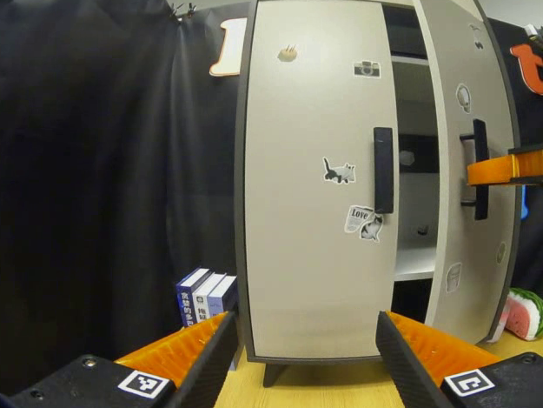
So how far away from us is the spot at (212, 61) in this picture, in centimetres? 84.4 cm.
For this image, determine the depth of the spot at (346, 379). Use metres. 0.516 m.
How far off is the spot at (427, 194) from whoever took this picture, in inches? 25.5 in.
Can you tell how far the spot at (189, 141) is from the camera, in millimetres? 872 mm.
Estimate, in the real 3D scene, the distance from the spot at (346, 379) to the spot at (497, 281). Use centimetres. 42.2 cm.
